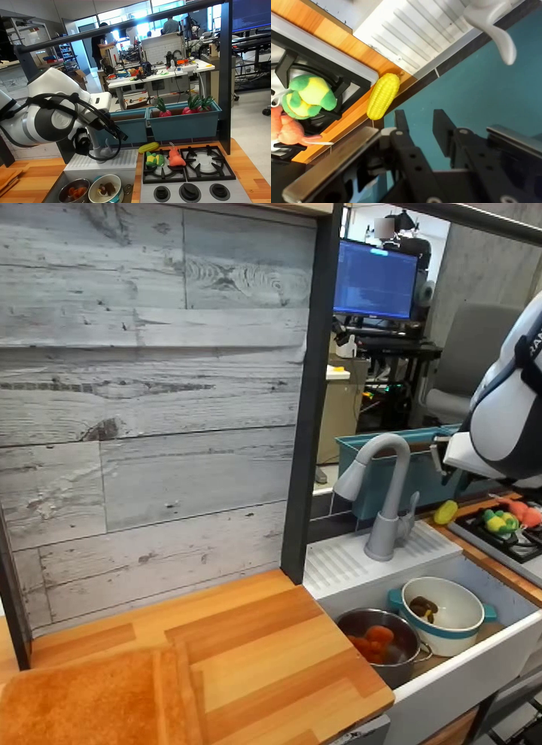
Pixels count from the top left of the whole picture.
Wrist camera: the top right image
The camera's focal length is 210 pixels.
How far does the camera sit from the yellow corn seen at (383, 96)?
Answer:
29.1 cm
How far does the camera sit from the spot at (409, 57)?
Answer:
26.5 cm
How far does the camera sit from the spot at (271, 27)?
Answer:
19.0 cm
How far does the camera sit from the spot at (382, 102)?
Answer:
30.1 cm
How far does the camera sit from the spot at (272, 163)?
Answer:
39.5 cm
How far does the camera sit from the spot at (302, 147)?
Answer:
34.2 cm
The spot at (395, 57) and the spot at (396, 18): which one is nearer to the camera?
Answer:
the spot at (396, 18)
